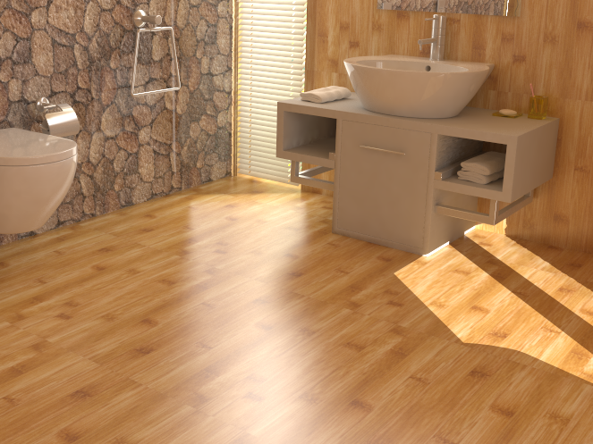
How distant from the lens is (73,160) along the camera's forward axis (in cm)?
293

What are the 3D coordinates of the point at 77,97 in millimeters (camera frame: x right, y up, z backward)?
(-981, 556, -3490)

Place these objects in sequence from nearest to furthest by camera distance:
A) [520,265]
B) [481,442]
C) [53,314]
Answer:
1. [481,442]
2. [53,314]
3. [520,265]

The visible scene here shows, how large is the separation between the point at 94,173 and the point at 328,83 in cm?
127

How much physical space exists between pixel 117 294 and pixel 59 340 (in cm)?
40

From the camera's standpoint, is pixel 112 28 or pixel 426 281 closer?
pixel 426 281

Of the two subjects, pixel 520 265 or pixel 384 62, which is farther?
pixel 384 62

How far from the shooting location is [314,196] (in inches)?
166

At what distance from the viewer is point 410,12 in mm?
3701

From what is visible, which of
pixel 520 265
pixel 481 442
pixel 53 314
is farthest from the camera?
pixel 520 265

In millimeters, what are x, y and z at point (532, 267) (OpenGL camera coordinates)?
(969, -186, -3324)

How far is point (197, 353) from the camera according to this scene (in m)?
2.51

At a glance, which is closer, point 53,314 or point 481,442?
point 481,442

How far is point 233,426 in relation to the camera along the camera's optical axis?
2.13 m

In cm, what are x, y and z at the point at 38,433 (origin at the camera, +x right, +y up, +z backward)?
(-67, -55, -206)

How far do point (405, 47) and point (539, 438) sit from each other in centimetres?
214

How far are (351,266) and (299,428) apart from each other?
121cm

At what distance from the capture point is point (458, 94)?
3279 mm

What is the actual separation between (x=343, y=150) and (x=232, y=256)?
2.27 ft

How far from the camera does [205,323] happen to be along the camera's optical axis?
271 cm

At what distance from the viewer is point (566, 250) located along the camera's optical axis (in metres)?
3.54

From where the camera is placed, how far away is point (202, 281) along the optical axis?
306 cm

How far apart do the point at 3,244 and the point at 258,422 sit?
5.58 feet
